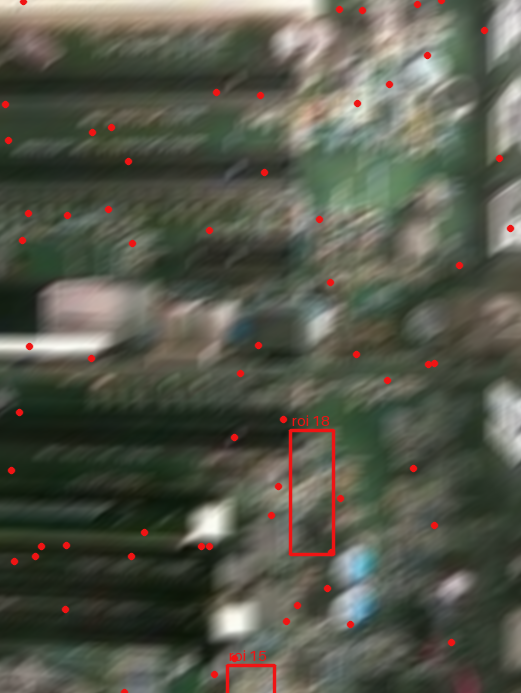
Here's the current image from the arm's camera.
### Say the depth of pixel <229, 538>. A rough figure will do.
roughly 0.23 metres

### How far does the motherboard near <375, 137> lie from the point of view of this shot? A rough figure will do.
roughly 0.22 metres

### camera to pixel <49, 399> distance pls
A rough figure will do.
roughly 0.23 metres

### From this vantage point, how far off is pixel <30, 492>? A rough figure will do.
roughly 0.23 metres

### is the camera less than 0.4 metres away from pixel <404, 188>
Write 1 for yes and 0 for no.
1

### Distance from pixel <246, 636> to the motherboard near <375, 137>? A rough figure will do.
roughly 0.12 metres

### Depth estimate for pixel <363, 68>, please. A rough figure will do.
roughly 0.22 metres

